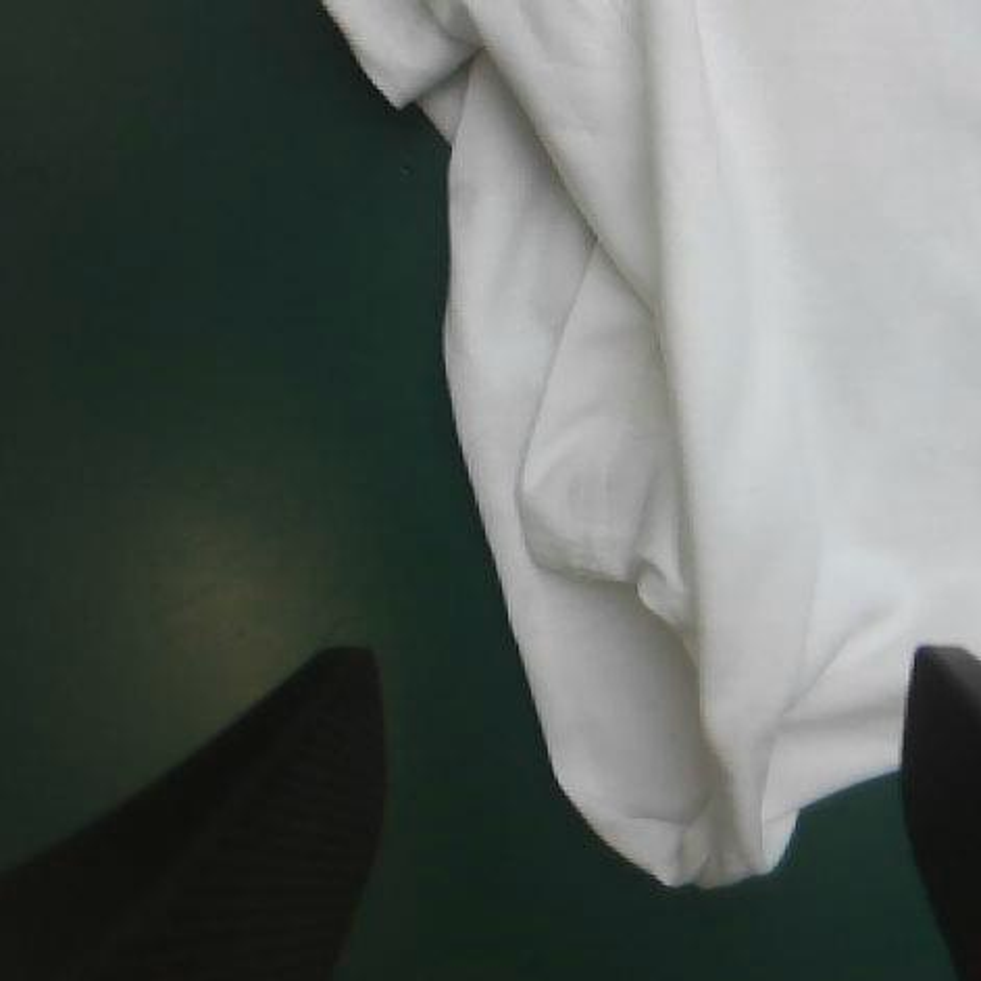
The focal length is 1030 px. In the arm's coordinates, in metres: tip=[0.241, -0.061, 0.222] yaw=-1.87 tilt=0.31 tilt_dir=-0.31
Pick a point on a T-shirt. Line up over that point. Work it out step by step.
T-shirt: at (884, 323)
Where the gripper would land: (644, 550)
Offset right in the image: about 0.063 m
Offset up in the image: about 0.054 m
Image right, in the arm's axes = (cos(yaw), sin(yaw)) = (cos(-1.87), sin(-1.87)) = (-0.295, -0.956)
Image up, in the arm's axes = (-sin(yaw), cos(yaw)) = (0.956, -0.295)
Move = offset right * image right + offset up * image up = 0.063 * (-0.295, -0.956) + 0.054 * (0.956, -0.295) = (0.033, -0.076) m
Target = tip + move = (0.241, -0.061) + (0.033, -0.076) = (0.274, -0.137) m
Distance to move = sqrt(0.033^2 + (-0.076)^2) = 0.083 m
Lined up before moving (within 0.02 m)? 0.083 >= 0.02, so no
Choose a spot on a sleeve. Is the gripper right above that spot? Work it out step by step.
Sleeve: at (407, 53)
Where the gripper would land: (644, 550)
Offset right in the image: about -0.056 m
Offset up in the image: about 0.123 m
Image right, in the arm's axes = (cos(yaw), sin(yaw)) = (cos(-1.87), sin(-1.87)) = (-0.295, -0.956)
Image up, in the arm's axes = (-sin(yaw), cos(yaw)) = (0.956, -0.295)
Move = offset right * image right + offset up * image up = -0.056 * (-0.295, -0.956) + 0.123 * (0.956, -0.295) = (0.134, 0.017) m
Target = tip + move = (0.241, -0.061) + (0.134, 0.017) = (0.375, -0.044) m
Distance to move = sqrt(0.134^2 + 0.017^2) = 0.135 m
Lined up (within 0.02 m)? 0.135 >= 0.02, so no
